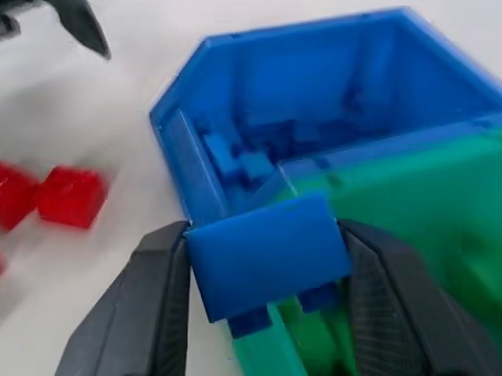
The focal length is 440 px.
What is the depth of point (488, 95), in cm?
23.1
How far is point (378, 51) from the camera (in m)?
0.287
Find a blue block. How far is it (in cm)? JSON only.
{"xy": [268, 255], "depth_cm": 9.2}
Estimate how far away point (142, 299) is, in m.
0.069
